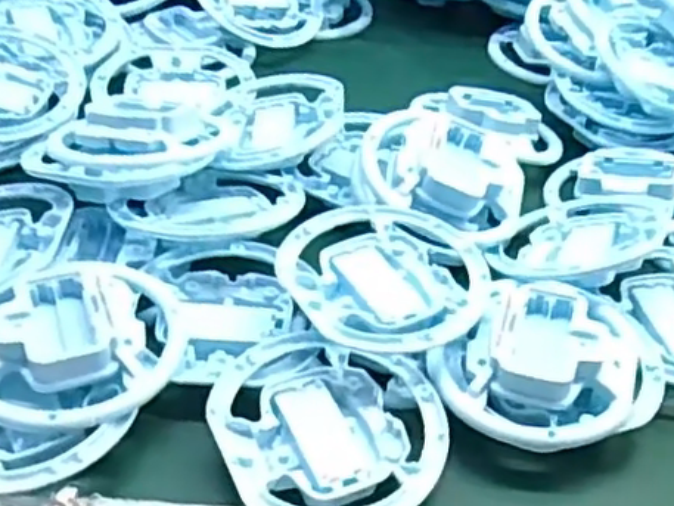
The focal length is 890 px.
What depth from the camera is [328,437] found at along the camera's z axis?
0.405 metres

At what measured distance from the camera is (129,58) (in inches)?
25.75

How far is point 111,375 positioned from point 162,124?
161mm

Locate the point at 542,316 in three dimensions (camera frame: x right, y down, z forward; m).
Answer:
(0.101, 0.031, 0.436)

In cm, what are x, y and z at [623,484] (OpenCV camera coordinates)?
(13.7, 11.1, 41.9)

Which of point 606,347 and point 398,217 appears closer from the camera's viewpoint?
point 606,347

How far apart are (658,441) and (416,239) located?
16.2cm

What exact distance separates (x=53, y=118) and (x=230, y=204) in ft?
0.433

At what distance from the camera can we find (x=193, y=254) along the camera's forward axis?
491 millimetres

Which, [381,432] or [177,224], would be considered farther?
[177,224]

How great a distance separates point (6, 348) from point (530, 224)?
0.299 m

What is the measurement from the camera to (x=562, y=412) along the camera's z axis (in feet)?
1.380

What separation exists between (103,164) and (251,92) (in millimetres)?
150

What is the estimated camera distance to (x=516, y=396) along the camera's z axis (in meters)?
0.413

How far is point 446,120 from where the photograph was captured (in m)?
0.538

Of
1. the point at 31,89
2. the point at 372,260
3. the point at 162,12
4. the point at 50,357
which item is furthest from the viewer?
the point at 162,12

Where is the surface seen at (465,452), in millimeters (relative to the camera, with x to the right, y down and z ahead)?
(62, 97, 428)

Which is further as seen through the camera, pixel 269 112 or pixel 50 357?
pixel 269 112

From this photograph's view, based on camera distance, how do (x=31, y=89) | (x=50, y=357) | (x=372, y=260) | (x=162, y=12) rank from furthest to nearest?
(x=162, y=12)
(x=31, y=89)
(x=372, y=260)
(x=50, y=357)

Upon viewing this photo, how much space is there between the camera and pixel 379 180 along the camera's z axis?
20.33 inches

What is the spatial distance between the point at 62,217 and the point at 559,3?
1.307 ft

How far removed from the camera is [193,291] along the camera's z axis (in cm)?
48.0

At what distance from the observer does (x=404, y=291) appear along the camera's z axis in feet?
1.495
